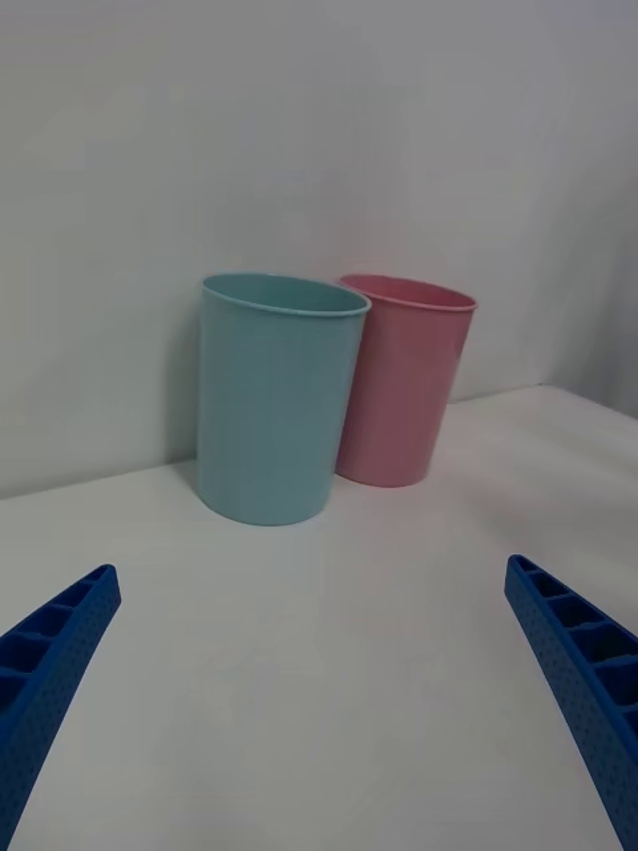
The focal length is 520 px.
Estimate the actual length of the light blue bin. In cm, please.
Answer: roughly 26.5 cm
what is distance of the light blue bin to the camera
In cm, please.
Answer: roughly 44.8 cm
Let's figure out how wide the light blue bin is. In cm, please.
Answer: roughly 13.9 cm
